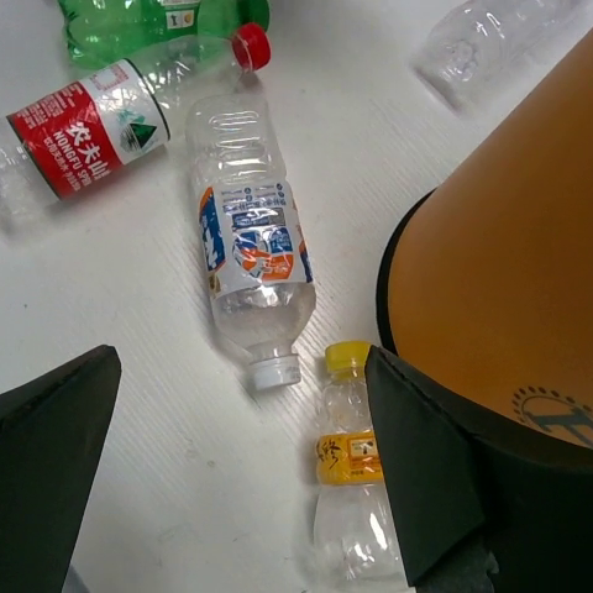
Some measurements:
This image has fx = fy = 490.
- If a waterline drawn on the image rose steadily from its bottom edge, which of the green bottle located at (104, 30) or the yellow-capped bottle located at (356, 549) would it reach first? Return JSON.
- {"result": "the yellow-capped bottle"}
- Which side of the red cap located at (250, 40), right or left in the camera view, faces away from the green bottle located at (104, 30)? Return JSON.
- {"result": "right"}
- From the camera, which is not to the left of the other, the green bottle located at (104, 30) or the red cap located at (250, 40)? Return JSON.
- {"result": "the red cap"}
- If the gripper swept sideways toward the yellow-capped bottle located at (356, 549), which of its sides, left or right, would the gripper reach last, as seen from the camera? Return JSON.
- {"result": "right"}
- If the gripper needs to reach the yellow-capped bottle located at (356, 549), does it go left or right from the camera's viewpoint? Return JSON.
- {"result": "right"}
